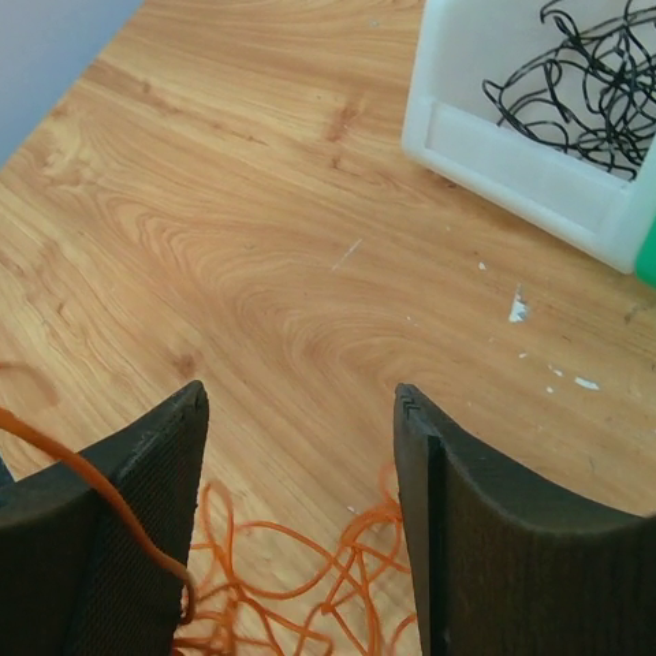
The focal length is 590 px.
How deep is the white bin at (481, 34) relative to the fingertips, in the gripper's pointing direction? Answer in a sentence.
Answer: Projected onto the approach axis, the distance from the fingertips to the white bin comes to 0.176 m.
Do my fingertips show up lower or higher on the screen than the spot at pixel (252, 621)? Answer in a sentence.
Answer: The fingertips are higher in the image.
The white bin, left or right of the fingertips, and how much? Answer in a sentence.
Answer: Centering the tool tip on the white bin calls for a sideways translation of 0.073 m right.
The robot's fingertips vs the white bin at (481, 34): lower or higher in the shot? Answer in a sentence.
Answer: In the shot, the robot's fingertips appear lower than the white bin at (481, 34).
